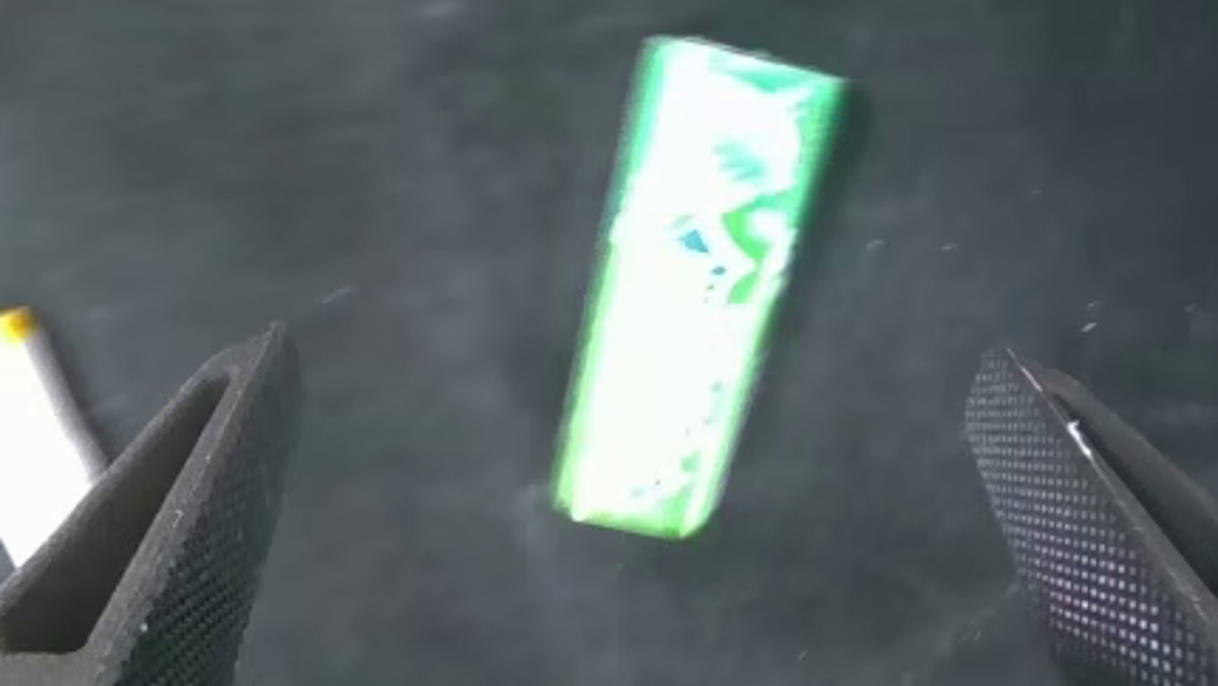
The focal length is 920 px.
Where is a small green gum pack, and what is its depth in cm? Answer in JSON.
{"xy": [698, 282], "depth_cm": 14.4}
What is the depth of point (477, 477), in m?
0.183
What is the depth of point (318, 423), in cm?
18.2
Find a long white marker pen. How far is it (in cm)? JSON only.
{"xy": [21, 435], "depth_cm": 17.9}
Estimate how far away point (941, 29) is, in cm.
14.3
